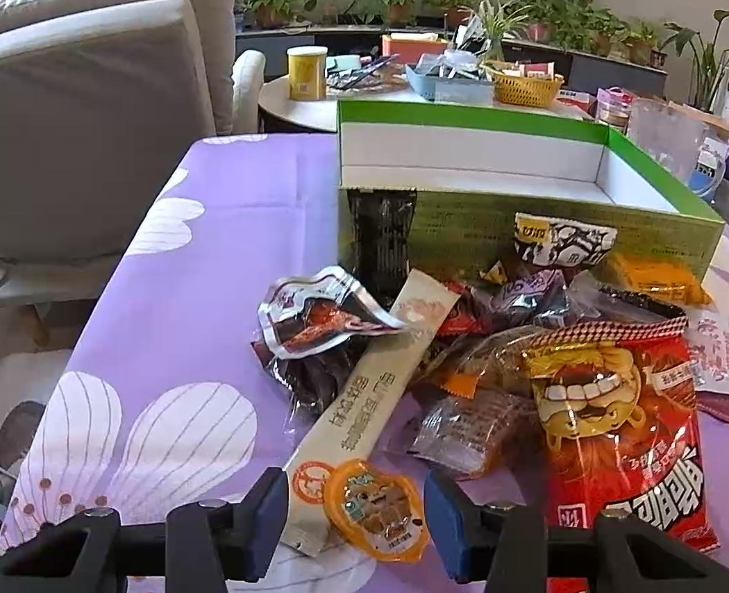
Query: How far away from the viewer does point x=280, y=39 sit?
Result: approximately 225.5cm
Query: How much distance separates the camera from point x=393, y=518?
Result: approximately 18.1cm
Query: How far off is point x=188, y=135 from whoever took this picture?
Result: approximately 70.7cm
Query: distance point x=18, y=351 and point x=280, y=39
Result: approximately 189.0cm
